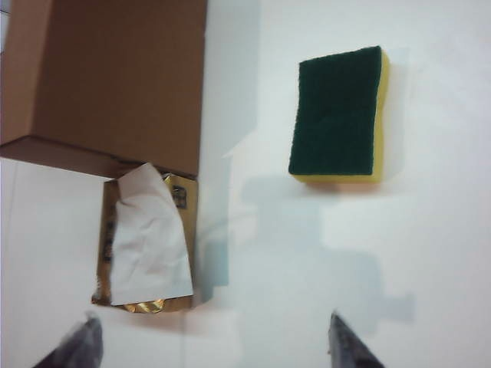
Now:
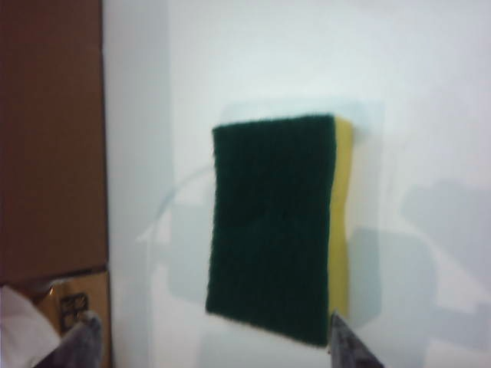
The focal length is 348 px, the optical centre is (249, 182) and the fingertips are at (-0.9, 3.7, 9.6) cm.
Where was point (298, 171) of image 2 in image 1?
[357, 80]
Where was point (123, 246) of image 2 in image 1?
[210, 163]
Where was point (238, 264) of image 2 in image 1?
[312, 142]
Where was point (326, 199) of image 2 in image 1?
[374, 93]
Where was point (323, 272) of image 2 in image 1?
[370, 135]
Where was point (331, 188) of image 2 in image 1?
[377, 88]
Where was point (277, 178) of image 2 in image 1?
[342, 87]
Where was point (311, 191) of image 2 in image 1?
[365, 91]
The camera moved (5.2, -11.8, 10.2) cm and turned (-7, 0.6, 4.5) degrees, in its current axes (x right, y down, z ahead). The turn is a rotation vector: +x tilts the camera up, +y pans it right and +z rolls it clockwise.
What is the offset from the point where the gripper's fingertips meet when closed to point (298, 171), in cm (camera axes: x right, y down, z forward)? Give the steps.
In image 1: (357, 80)
Lens distortion: small
Without the rotation = (357, 80) rotated by (7, -0.6, -4.5) degrees = (348, 24)
Shift in y = 24 - 171 = -147 px
Pixels from centre = 24 - 182 = -158 px
Depth = (focal length · move down - pixels from centre · move ahead) / shift = (348 · (-11.8) - (-158) · 10.2) / (-147) = (-4106.4 - (-1611.6)) / (-147) = -2494.8 / (-147) = 17.0 cm
Right of the camera = (x - centre x) · depth / focal length = (298 - 249) · 17.0 / 348 = 2.4 cm
Down from the camera = (y - centre y) · depth / focal length = (171 - 182) · 17.0 / 348 = -0.5 cm
From the fingertips = (right, down, depth) - fingertips = (2.4, -0.5, 17.0) - (-0.9, 3.7, 9.6) = (3.3, -4.2, 7.4) cm
Would closing now pinch that exact spot? no
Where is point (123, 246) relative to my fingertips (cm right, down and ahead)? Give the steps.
In image 1: (210, 163)
Lens distortion: small
Without the rotation = (210, 163) rotated by (7, -0.6, -4.5) degrees = (203, 123)
Shift in y = 123 - 246 = -123 px
Pixels from centre = 123 - 182 = -59 px
Depth = (focal length · move down - pixels from centre · move ahead) / shift = (348 · (-11.8) - (-59) · 10.2) / (-123) = (-4106.4 - (-601.8)) / (-123) = -3504.6 / (-123) = 28.5 cm
Right of the camera = (x - centre x) · depth / focal length = (123 - 249) · 28.5 / 348 = -10.3 cm
Down from the camera = (y - centre y) · depth / focal length = (246 - 182) · 28.5 / 348 = 5.2 cm
From the fingertips = (right, down, depth) - fingertips = (-10.3, 5.2, 28.5) - (-0.9, 3.7, 9.6) = (-9.4, 1.5, 18.9) cm
Would closing now pinch that exact spot? no
